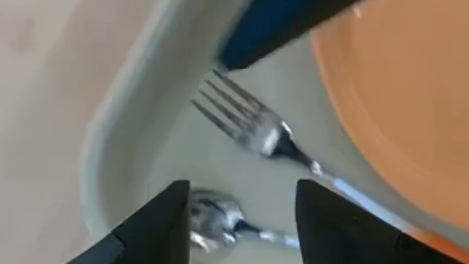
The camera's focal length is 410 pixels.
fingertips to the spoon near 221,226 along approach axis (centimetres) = 10
